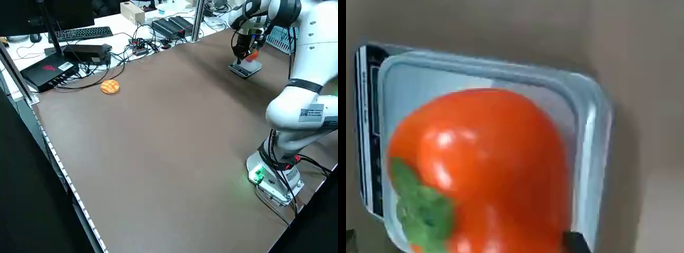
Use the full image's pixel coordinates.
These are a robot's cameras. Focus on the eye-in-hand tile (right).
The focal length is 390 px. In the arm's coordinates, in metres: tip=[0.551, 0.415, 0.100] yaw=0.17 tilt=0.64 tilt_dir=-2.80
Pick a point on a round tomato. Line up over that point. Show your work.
Round tomato: at (481, 181)
Spot straight below the gripper: (461, 239)
Gap right in the picture ≈ 0.006 m
Gap up in the picture ≈ 0.023 m
Picture right, in the arm's axes = (cos(yaw), sin(yaw)) = (cos(0.17), sin(0.17)) = (0.986, 0.169)
Picture up, in the arm's axes = (-sin(yaw), cos(yaw)) = (-0.169, 0.986)
Move = gap right × picture right + gap up × picture up = 0.006 × (0.986, 0.169) + 0.023 × (-0.169, 0.986) = (0.002, 0.024) m
Target = tip + move = (0.551, 0.415) + (0.002, 0.024) = (0.553, 0.439) m
Length of the move = √(0.002² + 0.024²) = 0.024 m
Lined up before moving (within 0.02 m)? 0.024 ≥ 0.02, so no
